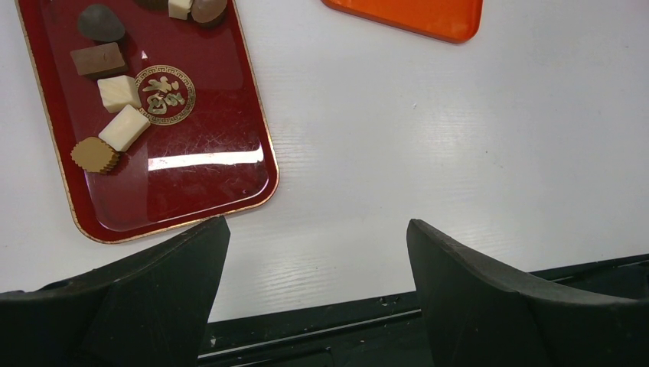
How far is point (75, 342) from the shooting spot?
0.197 feet

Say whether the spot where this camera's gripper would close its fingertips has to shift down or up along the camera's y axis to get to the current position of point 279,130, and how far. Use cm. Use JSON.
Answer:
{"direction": "up", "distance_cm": 7.2}

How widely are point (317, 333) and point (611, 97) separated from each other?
0.461 meters

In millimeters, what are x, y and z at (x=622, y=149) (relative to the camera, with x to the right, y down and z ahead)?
(373, -48, 418)

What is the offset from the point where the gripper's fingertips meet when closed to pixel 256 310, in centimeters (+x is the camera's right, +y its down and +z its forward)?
(-6.3, 9.8, 15.9)

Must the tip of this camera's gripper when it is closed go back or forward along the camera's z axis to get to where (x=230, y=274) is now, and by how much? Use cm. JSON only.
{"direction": "forward", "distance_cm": 15.5}

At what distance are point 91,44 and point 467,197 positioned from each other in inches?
15.42

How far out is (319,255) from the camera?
1.062 feet

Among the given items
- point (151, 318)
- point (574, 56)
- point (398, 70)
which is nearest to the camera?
point (151, 318)

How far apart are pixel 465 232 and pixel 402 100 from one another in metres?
0.159

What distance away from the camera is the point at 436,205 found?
13.97 inches

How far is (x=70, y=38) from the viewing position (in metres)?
0.281

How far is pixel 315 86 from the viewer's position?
332 mm

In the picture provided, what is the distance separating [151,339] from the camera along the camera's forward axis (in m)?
0.085

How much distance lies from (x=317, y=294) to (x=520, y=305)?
277mm

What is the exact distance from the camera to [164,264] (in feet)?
0.300

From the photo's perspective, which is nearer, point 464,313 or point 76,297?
point 76,297

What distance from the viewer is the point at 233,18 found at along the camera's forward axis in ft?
1.007

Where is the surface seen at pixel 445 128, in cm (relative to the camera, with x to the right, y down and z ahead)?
(12.7, -6.4, 36.2)

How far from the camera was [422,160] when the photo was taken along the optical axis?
1.161ft

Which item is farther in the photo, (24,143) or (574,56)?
(574,56)

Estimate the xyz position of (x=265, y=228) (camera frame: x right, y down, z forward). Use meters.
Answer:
(-0.060, 0.039, 0.313)

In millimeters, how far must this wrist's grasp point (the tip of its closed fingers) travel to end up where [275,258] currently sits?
179

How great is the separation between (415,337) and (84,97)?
1.262ft

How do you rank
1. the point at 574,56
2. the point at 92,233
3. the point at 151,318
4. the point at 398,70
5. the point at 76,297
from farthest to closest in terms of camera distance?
the point at 574,56 → the point at 398,70 → the point at 92,233 → the point at 151,318 → the point at 76,297

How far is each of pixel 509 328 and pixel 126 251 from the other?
30.7cm

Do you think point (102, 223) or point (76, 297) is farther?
point (102, 223)
